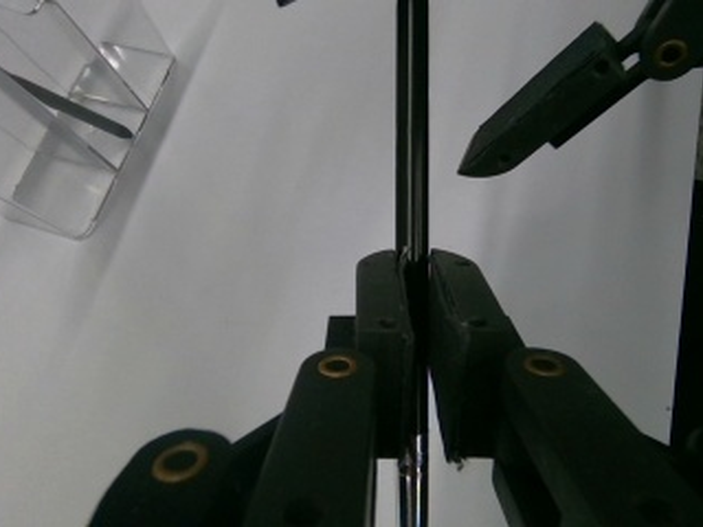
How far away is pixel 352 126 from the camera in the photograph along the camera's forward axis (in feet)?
0.87

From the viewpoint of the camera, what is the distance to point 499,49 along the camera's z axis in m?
0.27

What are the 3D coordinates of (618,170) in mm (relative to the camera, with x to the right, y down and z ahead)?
(137, -48, 240)

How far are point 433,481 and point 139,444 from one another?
0.14 meters

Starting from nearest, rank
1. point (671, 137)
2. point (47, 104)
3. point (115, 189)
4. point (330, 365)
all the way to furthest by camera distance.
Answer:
point (330, 365) → point (47, 104) → point (671, 137) → point (115, 189)

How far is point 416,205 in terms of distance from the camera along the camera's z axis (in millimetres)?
92

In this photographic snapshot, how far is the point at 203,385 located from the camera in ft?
0.76

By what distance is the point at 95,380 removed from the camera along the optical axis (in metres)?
0.24

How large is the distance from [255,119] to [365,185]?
0.255 feet

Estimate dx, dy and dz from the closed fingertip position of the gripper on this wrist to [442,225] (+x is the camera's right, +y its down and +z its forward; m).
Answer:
(0.034, -0.027, 0.129)

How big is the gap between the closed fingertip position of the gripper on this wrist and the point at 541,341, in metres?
0.13

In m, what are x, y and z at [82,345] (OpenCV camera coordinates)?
(-0.137, 0.042, 0.245)

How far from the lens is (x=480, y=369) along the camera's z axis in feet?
0.24

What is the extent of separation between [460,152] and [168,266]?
16.6cm

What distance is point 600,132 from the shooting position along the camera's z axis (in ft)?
0.81

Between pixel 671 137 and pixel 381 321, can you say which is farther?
pixel 671 137

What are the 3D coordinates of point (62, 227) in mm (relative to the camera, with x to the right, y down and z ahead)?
(-149, -19, 249)

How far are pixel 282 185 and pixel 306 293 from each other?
0.205ft

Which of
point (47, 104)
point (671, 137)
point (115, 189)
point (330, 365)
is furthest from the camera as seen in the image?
point (115, 189)

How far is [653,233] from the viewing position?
0.748ft

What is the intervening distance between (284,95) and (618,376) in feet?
0.75

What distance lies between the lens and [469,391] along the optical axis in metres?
0.07

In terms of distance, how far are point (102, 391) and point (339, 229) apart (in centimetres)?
14.2

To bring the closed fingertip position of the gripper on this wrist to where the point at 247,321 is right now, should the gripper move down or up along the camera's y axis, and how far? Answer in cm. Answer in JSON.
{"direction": "down", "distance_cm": 2.2}

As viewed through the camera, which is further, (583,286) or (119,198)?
(119,198)

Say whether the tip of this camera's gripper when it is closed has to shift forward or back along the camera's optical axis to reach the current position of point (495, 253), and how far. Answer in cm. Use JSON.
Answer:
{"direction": "forward", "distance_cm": 12.1}

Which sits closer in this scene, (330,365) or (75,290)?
(330,365)
